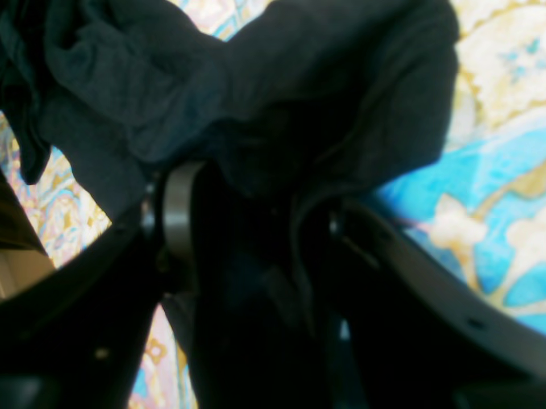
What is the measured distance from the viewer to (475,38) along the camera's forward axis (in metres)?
0.090

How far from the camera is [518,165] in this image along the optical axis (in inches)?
3.33

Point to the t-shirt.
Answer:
(226, 74)

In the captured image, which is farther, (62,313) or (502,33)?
(502,33)

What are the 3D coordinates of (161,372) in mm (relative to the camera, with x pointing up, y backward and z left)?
(-87, -157, 58)

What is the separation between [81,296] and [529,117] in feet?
0.368

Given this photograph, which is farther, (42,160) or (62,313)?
(42,160)

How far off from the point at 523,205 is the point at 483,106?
0.093 feet

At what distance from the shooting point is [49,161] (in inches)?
9.63

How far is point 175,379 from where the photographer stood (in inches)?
5.99

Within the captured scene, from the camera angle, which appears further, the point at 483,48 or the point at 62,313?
the point at 483,48

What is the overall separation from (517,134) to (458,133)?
0.044 feet

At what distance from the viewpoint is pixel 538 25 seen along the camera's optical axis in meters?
0.083

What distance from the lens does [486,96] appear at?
89 mm

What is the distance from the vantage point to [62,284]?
59 millimetres

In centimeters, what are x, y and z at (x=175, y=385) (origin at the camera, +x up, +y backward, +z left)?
(-9.1, -15.2, 4.9)

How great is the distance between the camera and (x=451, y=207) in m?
0.093

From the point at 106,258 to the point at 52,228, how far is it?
231 mm
